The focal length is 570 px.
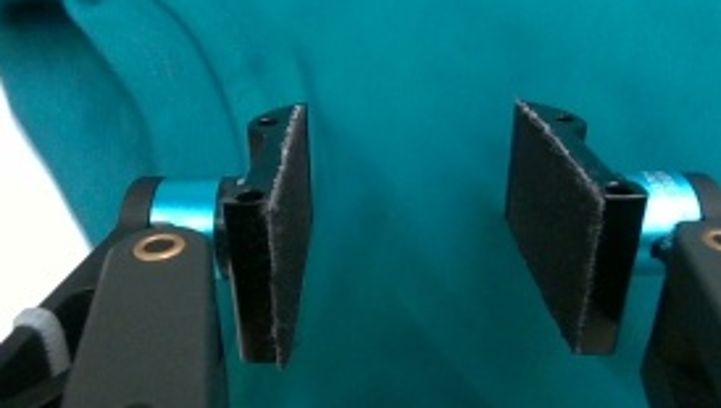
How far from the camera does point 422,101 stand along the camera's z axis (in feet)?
0.418

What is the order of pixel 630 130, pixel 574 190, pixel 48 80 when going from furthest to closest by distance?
pixel 48 80 → pixel 630 130 → pixel 574 190

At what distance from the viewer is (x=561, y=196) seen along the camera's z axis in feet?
0.275

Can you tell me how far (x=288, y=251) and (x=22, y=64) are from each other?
124 mm

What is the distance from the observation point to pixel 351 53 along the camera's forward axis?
137 mm

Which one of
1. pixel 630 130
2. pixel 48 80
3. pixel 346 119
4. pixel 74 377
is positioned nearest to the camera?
pixel 74 377

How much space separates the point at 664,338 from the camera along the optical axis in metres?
0.075

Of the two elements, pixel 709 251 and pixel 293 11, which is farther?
pixel 293 11

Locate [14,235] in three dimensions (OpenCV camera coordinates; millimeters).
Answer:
(-86, 8, 142)

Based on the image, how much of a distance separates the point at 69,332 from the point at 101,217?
6.6 centimetres

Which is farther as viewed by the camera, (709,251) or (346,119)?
(346,119)

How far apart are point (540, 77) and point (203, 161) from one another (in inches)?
3.07

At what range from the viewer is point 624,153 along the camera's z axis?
0.107 m

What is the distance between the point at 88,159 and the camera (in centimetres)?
14.3

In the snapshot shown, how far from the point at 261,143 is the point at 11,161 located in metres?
0.094

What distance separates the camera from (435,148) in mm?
122

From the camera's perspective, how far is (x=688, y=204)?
0.260 ft

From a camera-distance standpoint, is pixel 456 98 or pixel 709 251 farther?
pixel 456 98

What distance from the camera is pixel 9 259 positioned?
14.0 cm

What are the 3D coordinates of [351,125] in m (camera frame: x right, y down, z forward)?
(-0.002, -0.018, 0.131)

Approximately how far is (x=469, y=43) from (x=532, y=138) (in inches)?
1.87

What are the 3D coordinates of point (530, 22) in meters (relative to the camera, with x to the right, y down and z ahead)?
(0.039, -0.042, 0.130)

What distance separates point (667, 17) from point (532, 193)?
62 millimetres
